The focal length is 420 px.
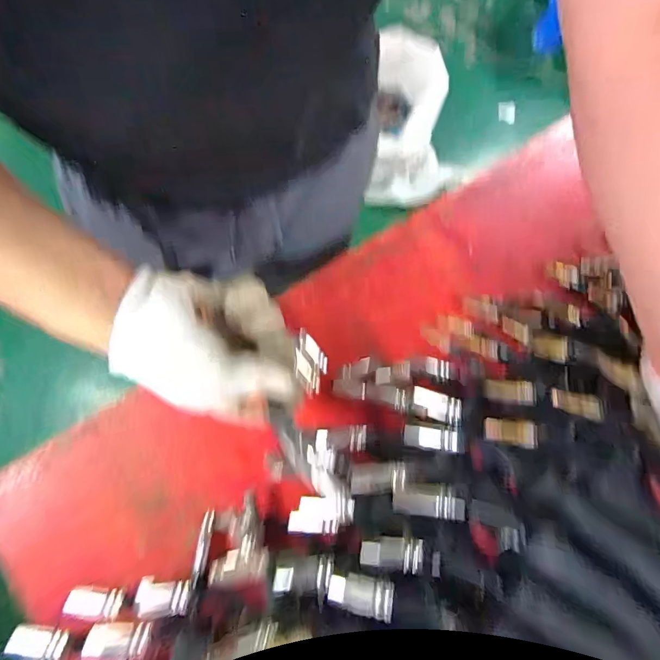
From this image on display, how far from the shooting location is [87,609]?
0.424 metres

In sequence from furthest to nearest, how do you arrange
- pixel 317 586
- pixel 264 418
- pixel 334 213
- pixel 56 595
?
pixel 334 213 > pixel 56 595 > pixel 317 586 > pixel 264 418

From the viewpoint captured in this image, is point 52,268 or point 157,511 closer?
point 52,268

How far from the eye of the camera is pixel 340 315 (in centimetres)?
55.4

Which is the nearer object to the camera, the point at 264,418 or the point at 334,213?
the point at 264,418

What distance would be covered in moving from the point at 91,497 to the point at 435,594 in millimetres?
373

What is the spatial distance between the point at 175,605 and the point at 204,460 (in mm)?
138

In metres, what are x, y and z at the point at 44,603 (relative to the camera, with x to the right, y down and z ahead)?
(-0.287, 0.275, 0.423)

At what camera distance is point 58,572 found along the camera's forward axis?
0.435 m

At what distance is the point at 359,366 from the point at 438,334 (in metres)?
0.104

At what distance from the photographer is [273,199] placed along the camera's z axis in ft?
1.500

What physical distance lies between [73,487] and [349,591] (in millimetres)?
324

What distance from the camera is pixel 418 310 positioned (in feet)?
1.838

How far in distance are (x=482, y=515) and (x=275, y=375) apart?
0.842 feet

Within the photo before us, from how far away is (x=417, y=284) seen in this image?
0.583m

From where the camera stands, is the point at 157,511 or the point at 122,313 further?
the point at 157,511

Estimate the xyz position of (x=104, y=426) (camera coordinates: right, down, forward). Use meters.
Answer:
(-0.257, 0.110, 0.480)

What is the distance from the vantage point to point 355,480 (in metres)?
0.432

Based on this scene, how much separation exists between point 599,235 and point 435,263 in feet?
0.841

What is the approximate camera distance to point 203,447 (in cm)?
48.0

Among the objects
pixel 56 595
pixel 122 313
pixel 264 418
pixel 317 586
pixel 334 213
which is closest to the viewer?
pixel 122 313

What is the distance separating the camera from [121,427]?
0.483m

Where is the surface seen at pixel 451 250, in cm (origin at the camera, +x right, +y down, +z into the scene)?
(17.3, -11.3, 60.1)
